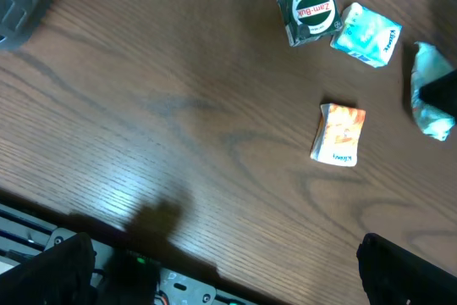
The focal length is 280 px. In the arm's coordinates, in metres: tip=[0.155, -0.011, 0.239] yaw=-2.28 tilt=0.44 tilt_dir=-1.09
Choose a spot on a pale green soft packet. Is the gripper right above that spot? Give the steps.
Pale green soft packet: pixel (435, 122)
Where the gripper would land: (188, 169)
Error right in the image ~ 0.290 m
Error up in the image ~ 0.060 m
Image right, in the arm's axes = (cos(yaw), sin(yaw)) = (cos(-2.28), sin(-2.28)) = (-0.651, -0.759)
Image up, in the arm's axes = (-sin(yaw), cos(yaw)) = (0.759, -0.651)
Move = error right * image right + error up * image up = 0.290 * (-0.651, -0.759) + 0.060 * (0.759, -0.651) = (-0.143, -0.259) m
New position = tip + move = (0.155, -0.011) + (-0.143, -0.259) = (0.012, -0.270) m
Length of the move = sqrt((-0.143)**2 + (-0.259)**2) = 0.296 m
Lined up (within 0.02 m)? 0.296 >= 0.02, so no
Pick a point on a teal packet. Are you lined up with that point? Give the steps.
Teal packet: pixel (367, 37)
Where the gripper would land: (188, 169)
Error right in the image ~ 0.218 m
Error up in the image ~ 0.165 m
Image right, in the arm's axes = (cos(yaw), sin(yaw)) = (cos(-2.28), sin(-2.28)) = (-0.651, -0.759)
Image up, in the arm's axes = (-sin(yaw), cos(yaw)) = (0.759, -0.651)
Move = error right * image right + error up * image up = 0.218 * (-0.651, -0.759) + 0.165 * (0.759, -0.651) = (-0.017, -0.273) m
New position = tip + move = (0.155, -0.011) + (-0.017, -0.273) = (0.138, -0.284) m
Length of the move = sqrt((-0.017)**2 + (-0.273)**2) = 0.274 m
Lined up (within 0.02 m)? 0.274 >= 0.02, so no
